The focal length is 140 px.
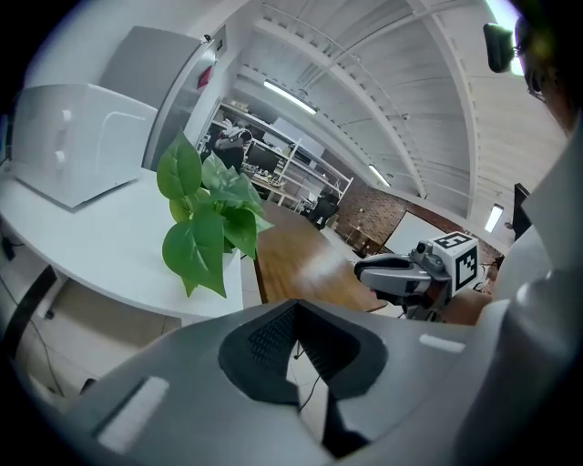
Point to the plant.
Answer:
(205, 214)

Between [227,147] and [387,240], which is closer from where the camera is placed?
[227,147]

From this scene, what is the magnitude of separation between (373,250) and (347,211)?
78.34 inches

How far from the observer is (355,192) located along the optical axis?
5.371 metres

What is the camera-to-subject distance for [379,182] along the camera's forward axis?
180.92 inches

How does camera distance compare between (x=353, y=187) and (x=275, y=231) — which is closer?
(x=275, y=231)

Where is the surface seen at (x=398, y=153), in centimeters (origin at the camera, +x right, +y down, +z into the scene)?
(219.7, -169.9, 228.9)

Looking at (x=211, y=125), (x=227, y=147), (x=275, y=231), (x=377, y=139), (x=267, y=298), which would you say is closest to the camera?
(x=267, y=298)

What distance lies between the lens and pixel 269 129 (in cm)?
269.4

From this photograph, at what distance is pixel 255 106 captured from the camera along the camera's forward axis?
2.968 meters

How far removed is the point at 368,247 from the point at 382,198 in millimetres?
1803

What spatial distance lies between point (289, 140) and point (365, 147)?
219.1 centimetres

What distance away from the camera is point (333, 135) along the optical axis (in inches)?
127.15

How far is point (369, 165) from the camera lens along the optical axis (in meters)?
3.341

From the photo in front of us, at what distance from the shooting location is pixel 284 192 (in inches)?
98.13

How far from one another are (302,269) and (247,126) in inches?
166.05

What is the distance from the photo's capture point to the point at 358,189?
17.336 feet

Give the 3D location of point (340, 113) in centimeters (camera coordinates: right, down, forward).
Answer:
(101.7, -269.7, 244.7)
